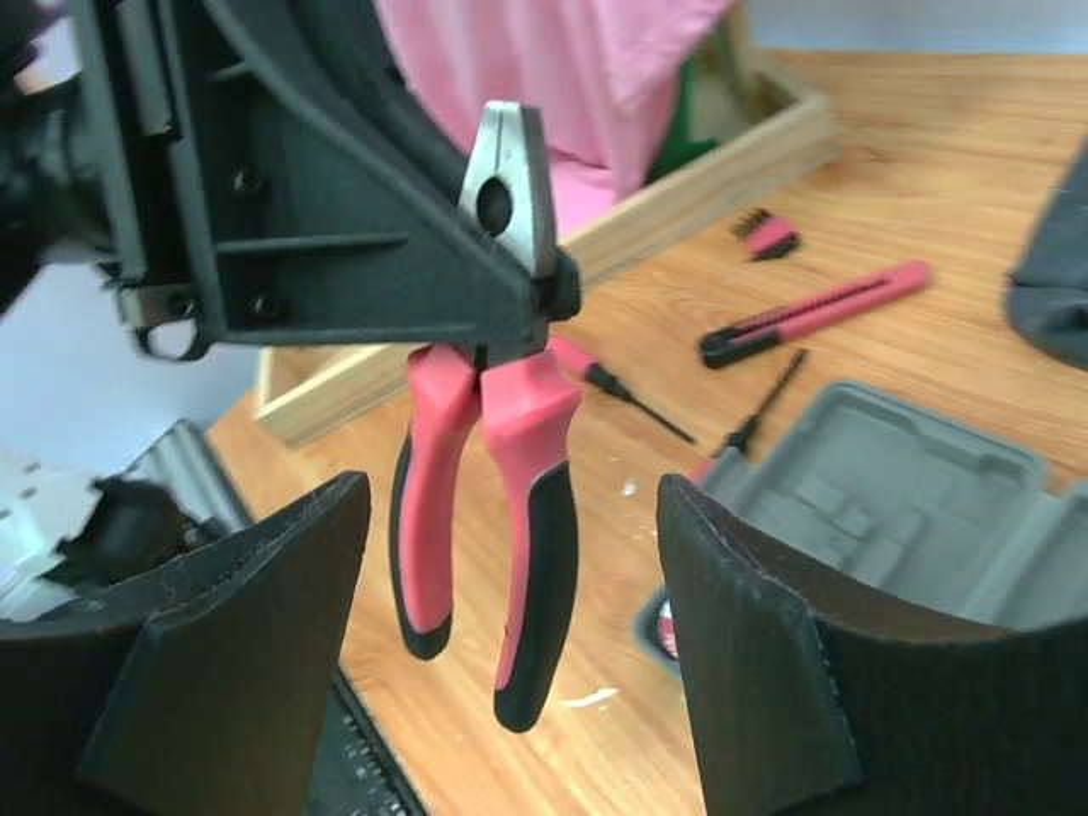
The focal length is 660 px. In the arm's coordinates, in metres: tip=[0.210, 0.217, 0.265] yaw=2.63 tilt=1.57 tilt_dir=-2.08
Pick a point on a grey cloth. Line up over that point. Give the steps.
Grey cloth: pixel (1048, 284)
Where the gripper would land: (521, 503)
Gap right in the image ≈ 0.227 m
Gap up in the image ≈ 0.215 m
Image right, in the arm's axes = (cos(yaw), sin(yaw)) = (cos(2.63), sin(2.63)) = (-0.872, 0.490)
Image up, in the arm's axes = (-sin(yaw), cos(yaw)) = (-0.490, -0.872)
Move = gap right × image right + gap up × image up = 0.227 × (-0.872, 0.490) + 0.215 × (-0.490, -0.872) = (-0.303, -0.076) m
Target = tip + move = (0.210, 0.217) + (-0.303, -0.076) = (-0.093, 0.141) m
Length of the move = √((-0.303)² + (-0.076)²) = 0.312 m
Lined up before moving (within 0.02 m)? 0.312 ≥ 0.02, so no
